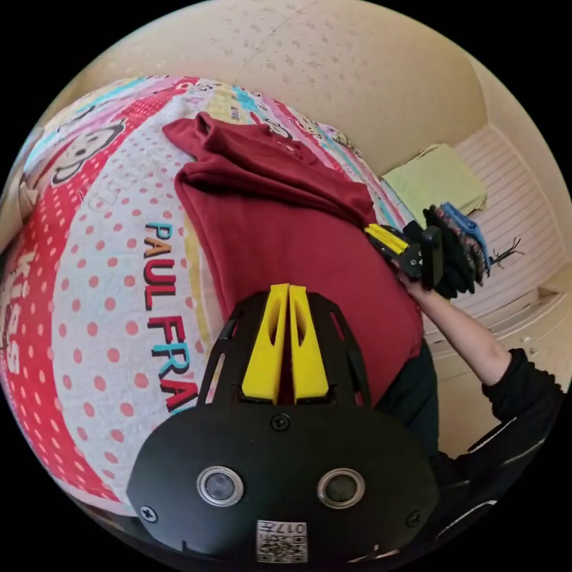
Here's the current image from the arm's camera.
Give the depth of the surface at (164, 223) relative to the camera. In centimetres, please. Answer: 12.0 centimetres, roughly.
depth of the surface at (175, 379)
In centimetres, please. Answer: The depth is 8.5 centimetres.
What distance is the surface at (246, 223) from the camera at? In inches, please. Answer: Somewhere near 6.6 inches.
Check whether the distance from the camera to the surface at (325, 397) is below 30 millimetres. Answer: Nope.
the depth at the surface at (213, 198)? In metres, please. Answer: About 0.153 metres from the camera.
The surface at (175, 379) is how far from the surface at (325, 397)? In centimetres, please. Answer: Looks like 9.2 centimetres.
